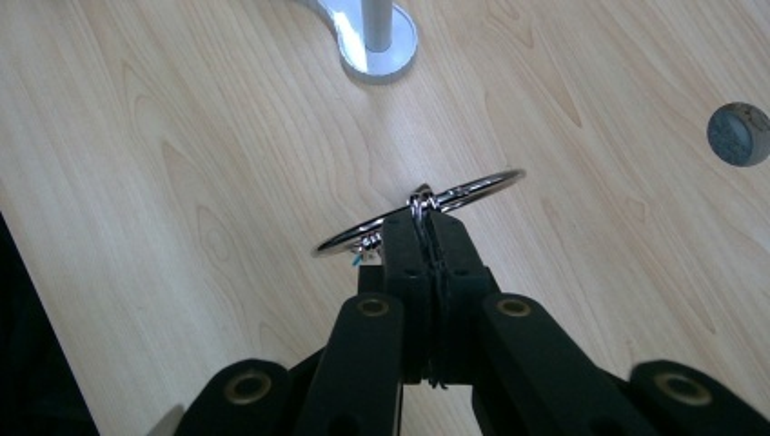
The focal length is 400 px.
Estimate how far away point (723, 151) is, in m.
0.294
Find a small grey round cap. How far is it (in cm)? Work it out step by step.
Pixel: (740, 133)
Edge pixels: (738, 102), (738, 166)
Size in pixels = 166 - 102 = 64 px
Actual size: about 4.9 cm
Distance from the camera = focal length * actual size / size in pixels = 400 * 4.9 / 64 = 30.6 cm
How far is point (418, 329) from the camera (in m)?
0.081
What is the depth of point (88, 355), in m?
0.274
